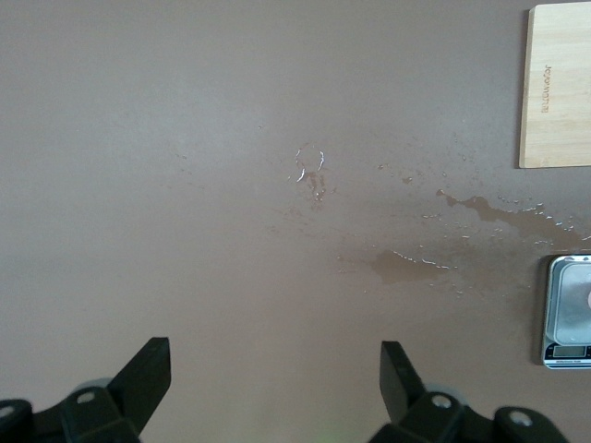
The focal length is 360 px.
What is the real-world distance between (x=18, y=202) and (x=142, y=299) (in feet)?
0.871

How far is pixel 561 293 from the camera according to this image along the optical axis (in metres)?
0.576

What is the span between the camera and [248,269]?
2.034ft

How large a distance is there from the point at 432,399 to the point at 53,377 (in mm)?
781

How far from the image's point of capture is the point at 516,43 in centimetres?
54.6

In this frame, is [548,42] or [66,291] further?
[66,291]

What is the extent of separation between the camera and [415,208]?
0.595 meters

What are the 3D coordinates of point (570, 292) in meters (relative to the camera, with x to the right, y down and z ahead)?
(0.440, 0.108, 0.574)

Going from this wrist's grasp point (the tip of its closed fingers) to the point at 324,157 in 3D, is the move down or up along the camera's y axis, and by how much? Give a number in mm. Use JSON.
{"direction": "up", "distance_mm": 173}

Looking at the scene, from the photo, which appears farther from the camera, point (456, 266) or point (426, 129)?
point (456, 266)

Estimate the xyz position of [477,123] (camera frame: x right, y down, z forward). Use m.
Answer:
(0.287, -0.164, 0.568)

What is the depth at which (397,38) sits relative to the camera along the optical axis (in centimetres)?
54.9

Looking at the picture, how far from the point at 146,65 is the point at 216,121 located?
0.138 meters

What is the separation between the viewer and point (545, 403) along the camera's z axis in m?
0.653

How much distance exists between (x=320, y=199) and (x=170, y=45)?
340mm

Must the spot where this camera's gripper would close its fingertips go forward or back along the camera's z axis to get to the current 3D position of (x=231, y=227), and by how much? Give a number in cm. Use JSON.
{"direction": "forward", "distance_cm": 44.3}

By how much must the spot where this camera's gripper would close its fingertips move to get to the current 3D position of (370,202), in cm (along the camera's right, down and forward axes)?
(13.0, -10.0, 43.1)

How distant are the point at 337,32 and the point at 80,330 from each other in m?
0.675

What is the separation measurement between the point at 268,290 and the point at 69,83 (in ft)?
1.532

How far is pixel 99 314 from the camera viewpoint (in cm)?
63.8

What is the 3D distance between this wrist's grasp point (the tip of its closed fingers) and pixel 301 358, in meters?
0.515

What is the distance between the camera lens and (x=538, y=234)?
59.8 cm

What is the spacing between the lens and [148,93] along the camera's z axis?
57.0 cm

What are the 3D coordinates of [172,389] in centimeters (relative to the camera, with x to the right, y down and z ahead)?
(-23.5, 30.7, 66.2)

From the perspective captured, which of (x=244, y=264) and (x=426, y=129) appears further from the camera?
(x=244, y=264)
